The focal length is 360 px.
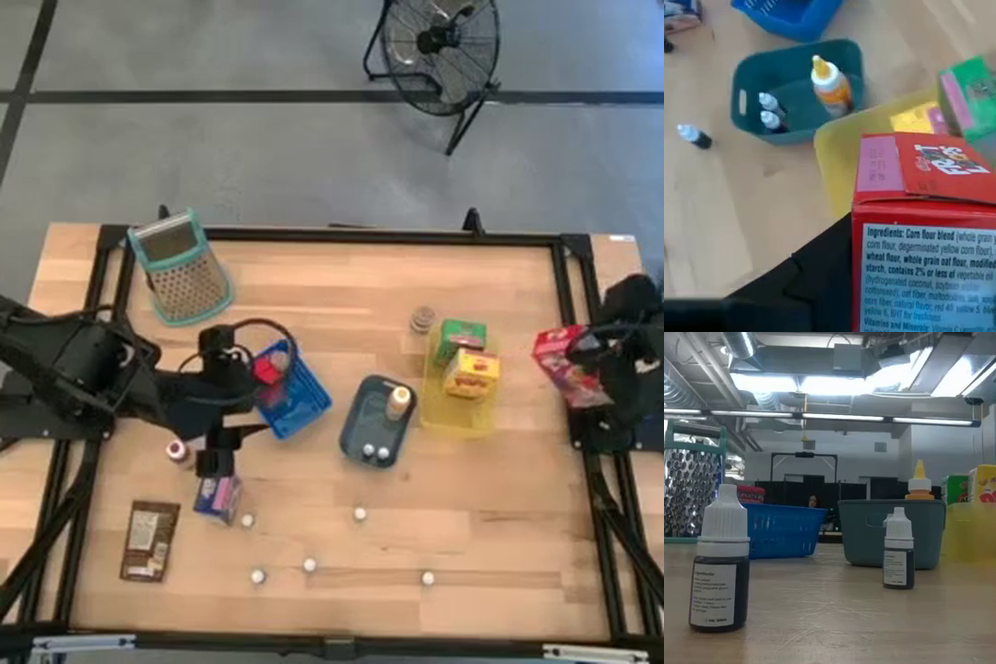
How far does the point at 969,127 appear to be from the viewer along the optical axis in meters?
0.26

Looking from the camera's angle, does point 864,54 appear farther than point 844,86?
Yes

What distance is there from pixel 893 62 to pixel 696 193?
0.971 feet

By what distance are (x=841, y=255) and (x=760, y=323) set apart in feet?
0.12

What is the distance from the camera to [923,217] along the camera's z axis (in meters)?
0.08

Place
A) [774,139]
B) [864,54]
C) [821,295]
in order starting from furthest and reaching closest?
[864,54] → [774,139] → [821,295]

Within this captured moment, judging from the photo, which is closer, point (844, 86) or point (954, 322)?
point (954, 322)

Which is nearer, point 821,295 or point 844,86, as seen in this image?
point 821,295

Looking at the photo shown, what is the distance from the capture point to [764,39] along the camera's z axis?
0.53 metres

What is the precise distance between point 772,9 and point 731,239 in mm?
329

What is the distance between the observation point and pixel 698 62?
0.55 meters

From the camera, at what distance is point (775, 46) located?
0.52 metres

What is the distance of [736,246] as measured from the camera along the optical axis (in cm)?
43.1

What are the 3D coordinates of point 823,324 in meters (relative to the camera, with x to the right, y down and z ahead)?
(-0.001, 0.029, 0.067)

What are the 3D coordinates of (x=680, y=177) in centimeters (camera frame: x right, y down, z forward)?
(-18.5, 1.4, 48.9)

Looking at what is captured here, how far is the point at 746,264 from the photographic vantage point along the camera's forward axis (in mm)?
420

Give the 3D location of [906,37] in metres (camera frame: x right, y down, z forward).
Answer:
(0.101, -0.169, 0.461)

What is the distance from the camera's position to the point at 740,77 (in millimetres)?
447

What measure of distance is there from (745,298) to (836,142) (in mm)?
316

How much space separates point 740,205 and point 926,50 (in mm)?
302

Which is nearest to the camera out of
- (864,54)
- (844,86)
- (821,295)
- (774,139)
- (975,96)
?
(821,295)

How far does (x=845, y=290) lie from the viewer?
81 millimetres

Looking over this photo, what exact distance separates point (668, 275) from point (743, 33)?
0.34m
